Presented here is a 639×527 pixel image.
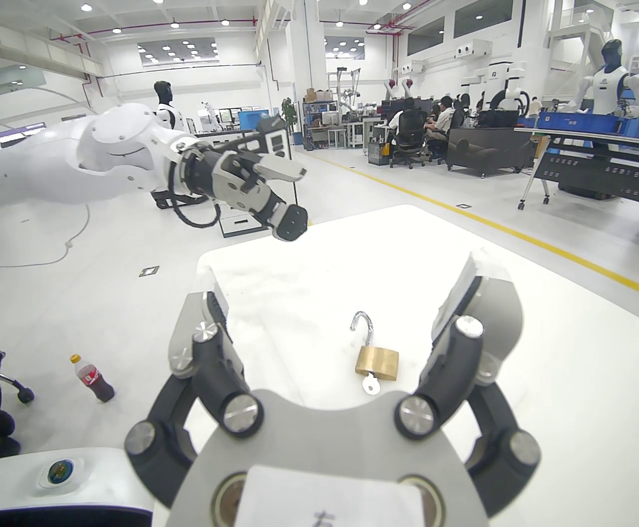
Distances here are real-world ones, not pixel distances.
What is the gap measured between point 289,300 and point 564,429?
35.5cm

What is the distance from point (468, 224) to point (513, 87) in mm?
2162

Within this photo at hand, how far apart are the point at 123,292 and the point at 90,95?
6732 millimetres

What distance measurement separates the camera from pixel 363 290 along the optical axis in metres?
0.40

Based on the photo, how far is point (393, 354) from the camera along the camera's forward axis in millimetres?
277

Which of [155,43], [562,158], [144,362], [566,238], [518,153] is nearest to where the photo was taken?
[144,362]

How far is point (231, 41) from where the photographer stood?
5507 millimetres

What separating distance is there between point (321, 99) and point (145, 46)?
4415 millimetres

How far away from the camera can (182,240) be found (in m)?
2.46

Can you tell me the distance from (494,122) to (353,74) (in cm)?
431.6

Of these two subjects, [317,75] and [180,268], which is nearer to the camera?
[180,268]

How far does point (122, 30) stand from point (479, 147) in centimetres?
767.2

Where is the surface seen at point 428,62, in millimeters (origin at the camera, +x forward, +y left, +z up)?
(5712, -2610, 4695)

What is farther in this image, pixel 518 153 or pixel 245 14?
pixel 245 14

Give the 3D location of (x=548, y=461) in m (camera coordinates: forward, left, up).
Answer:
(0.175, -0.189, -0.179)

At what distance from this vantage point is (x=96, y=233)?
8.654 feet

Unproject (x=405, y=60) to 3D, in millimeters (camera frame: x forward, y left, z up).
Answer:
(6052, -2151, 4995)

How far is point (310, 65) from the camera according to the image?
5.17m

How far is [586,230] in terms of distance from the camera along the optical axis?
171.7 centimetres

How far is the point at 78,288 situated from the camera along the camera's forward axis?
173.0cm

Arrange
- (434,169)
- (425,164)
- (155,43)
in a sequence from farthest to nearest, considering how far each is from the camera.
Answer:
(155,43)
(425,164)
(434,169)

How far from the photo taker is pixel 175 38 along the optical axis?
5204 mm

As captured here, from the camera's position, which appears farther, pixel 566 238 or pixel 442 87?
pixel 442 87
